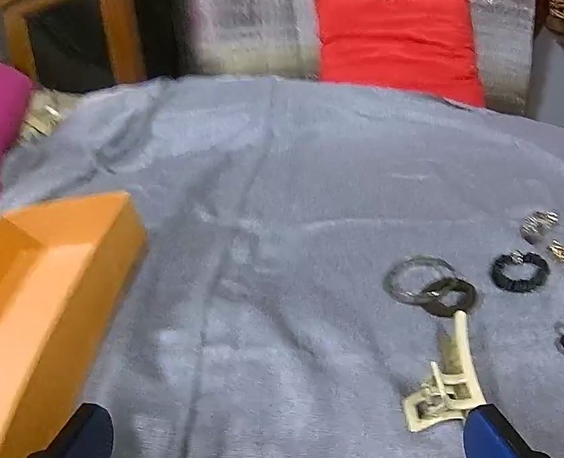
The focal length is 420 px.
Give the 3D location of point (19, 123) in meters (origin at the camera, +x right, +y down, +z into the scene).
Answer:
(-0.522, -0.231, 0.692)

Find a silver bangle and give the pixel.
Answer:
(418,279)

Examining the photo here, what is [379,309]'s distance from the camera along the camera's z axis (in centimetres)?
32.1

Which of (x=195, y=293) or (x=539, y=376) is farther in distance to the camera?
(x=195, y=293)

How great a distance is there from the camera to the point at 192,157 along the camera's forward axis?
0.654m

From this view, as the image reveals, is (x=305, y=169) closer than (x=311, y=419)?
No

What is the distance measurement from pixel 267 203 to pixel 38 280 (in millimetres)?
281

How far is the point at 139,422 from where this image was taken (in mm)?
245

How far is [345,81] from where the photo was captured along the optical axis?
0.902 m

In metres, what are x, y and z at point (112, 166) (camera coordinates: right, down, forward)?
(-0.295, -0.116, 0.678)

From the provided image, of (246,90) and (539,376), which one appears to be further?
(246,90)

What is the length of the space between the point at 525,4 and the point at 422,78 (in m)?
0.430

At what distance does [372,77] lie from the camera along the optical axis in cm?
88.7

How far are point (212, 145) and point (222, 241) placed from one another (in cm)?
30.8

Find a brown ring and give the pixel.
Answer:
[451,296]

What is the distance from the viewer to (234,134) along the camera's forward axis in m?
0.692

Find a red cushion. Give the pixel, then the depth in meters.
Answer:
(397, 39), 0.903 meters

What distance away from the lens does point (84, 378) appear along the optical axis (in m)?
0.278

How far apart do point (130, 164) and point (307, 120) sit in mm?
320

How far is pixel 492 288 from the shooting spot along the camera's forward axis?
12.76 inches

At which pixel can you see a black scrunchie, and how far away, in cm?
(519, 271), 33.6 cm
